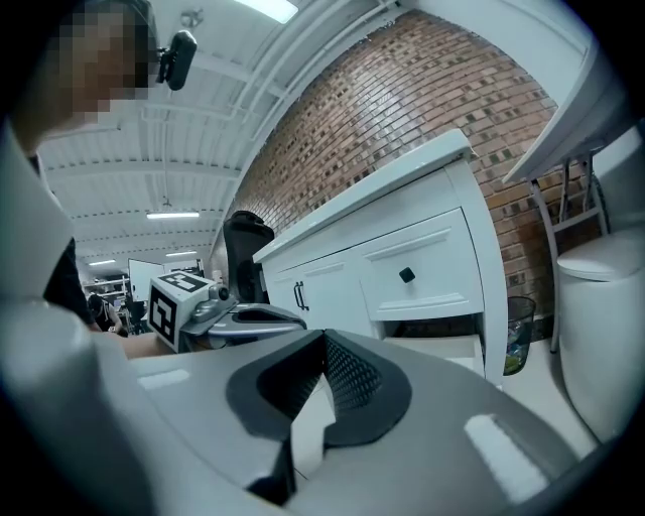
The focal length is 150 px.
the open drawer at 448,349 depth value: 0.28 m.
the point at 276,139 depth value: 1.48 m.
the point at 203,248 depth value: 4.25 m.
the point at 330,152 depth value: 1.00 m.
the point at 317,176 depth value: 1.11 m.
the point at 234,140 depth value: 1.87 m.
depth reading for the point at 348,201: 0.38 m.
